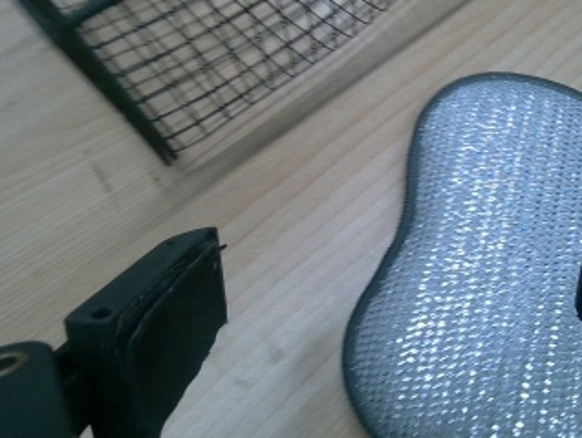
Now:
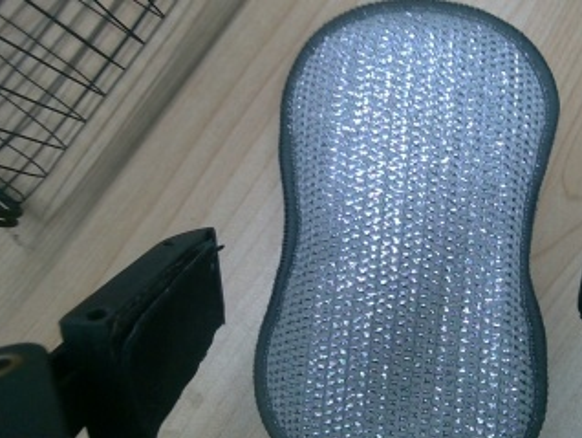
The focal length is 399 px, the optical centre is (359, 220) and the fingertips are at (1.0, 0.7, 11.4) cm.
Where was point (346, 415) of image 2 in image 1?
[435, 384]
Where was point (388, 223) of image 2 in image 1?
[496, 225]
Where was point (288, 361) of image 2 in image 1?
[384, 326]
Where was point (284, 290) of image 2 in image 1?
[392, 265]
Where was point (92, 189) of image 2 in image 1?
[234, 157]
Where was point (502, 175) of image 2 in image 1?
out of view
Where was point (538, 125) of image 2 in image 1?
out of view
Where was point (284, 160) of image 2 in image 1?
[411, 164]
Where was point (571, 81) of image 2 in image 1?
out of view
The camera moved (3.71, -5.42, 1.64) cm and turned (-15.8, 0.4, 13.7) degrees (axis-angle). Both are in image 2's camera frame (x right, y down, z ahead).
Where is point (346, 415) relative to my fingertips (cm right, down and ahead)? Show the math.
In image 1: (435, 384)
Lens distortion: small
With the camera's turn undone = (435, 384) rotated by (15.8, -0.4, -13.7) degrees = (449, 246)
Parallax in y = 246 - 415 = -169 px
Pixels from centre = 246 - 220 = 26 px
Depth = (focal length * move down - pixels from centre * move ahead) / parallax = (399 * (-5.42) - 26 * 1.64) / (-169) = (-2162.58 - 42.64) / (-169) = -2205.22 / (-169) = 13.0 cm
Right of the camera = (x - centre x) * depth / focal length = (346 - 359) * 13.0 / 399 = -0.4 cm
Down from the camera = (y - centre y) * depth / focal length = (415 - 220) * 13.0 / 399 = 6.4 cm
From the fingertips = (right, down, depth) - fingertips = (-0.4, 6.4, 13.0) - (1.0, 0.7, 11.4) = (-1.4, 5.7, 1.6) cm
Would the fingertips close on that exact spot? no
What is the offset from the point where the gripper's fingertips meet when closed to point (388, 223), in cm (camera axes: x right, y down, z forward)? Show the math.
In image 1: (496, 225)
Lens distortion: small
With the camera's turn undone = (496, 225) rotated by (15.8, -0.4, -13.7) degrees = (483, 79)
Parallax in y = 79 - 223 = -144 px
Pixels from centre = 79 - 220 = -141 px
Depth = (focal length * move down - pixels from centre * move ahead) / parallax = (399 * (-5.42) - (-141) * 1.64) / (-144) = (-2162.58 - (-231.24)) / (-144) = -1931.34 / (-144) = 13.4 cm
Right of the camera = (x - centre x) * depth / focal length = (388 - 359) * 13.4 / 399 = 1.0 cm
Down from the camera = (y - centre y) * depth / focal length = (223 - 220) * 13.4 / 399 = 0.1 cm
From the fingertips = (right, down, depth) - fingertips = (1.0, 0.1, 13.4) - (1.0, 0.7, 11.4) = (0.0, -0.6, 2.0) cm
Would the fingertips close on that exact spot? no
